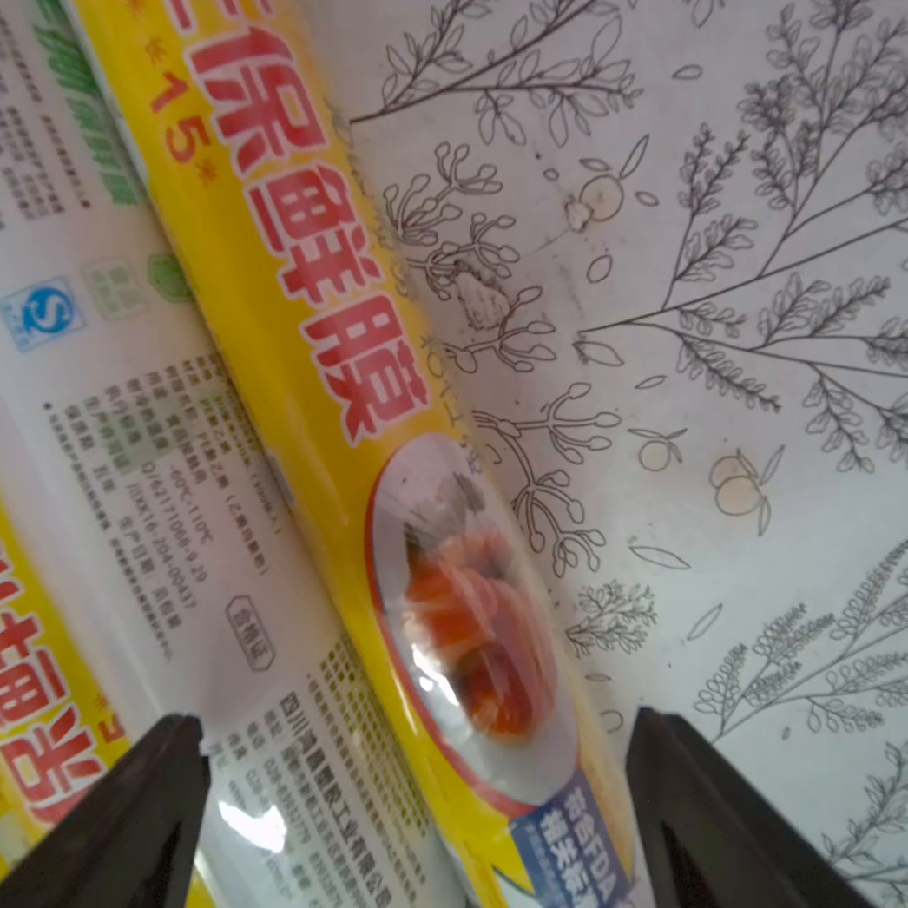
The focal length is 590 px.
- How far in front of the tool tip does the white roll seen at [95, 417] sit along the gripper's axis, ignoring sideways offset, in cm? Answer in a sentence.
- Counting only the direction the gripper points, the white roll seen at [95, 417] is ahead of the jaw tips by 2.9 cm.
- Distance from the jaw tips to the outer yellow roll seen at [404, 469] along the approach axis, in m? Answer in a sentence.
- The fingertips would come level with the outer yellow roll seen at [404, 469] after a forward move of 0.029 m.
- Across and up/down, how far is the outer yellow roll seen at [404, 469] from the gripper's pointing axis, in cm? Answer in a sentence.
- To center the outer yellow roll seen at [404, 469] on the tool axis, the gripper moves 0.3 cm to the left and 3.4 cm up.
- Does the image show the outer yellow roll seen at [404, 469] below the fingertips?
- No.
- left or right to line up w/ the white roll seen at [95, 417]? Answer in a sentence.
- Aligning the TCP with the white roll seen at [95, 417] requires a shift to the left.
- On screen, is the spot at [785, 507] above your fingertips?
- Yes.
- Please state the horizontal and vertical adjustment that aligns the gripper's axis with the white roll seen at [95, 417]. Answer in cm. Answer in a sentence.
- Aligning the claw with the white roll seen at [95, 417] in the gripper's frame takes 5.6 cm to the left and 4.3 cm up.
